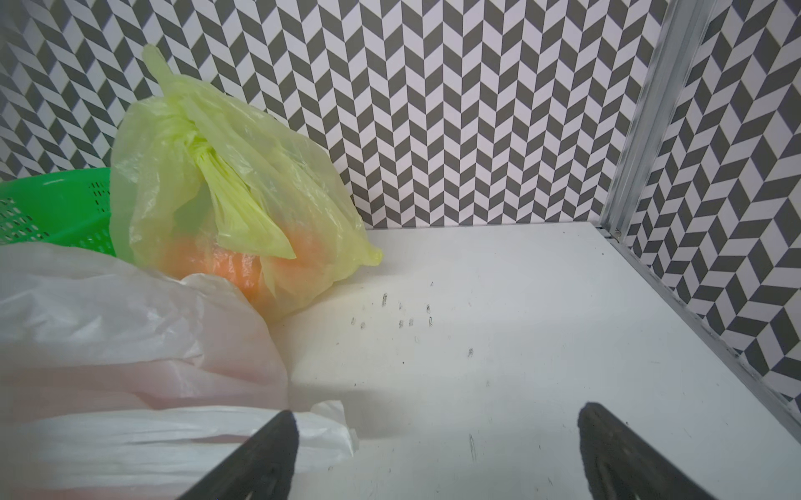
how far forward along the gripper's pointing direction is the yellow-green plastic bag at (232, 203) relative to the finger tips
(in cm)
The yellow-green plastic bag at (232, 203) is 14.7 cm ahead.
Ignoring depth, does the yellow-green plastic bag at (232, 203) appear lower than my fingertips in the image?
No.
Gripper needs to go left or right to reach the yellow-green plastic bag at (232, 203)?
Easy: left.
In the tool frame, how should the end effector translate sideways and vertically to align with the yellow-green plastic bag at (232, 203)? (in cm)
In the end effector's frame, pointing the fingers straight at the yellow-green plastic bag at (232, 203) calls for a shift of 14.7 cm left and 2.9 cm up.
